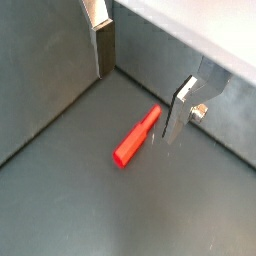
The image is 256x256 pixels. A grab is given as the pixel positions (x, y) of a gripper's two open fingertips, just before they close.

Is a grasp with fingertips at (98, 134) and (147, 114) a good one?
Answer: No

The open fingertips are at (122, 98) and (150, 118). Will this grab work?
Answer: No

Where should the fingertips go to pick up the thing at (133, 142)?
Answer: [[130, 127], [150, 146]]

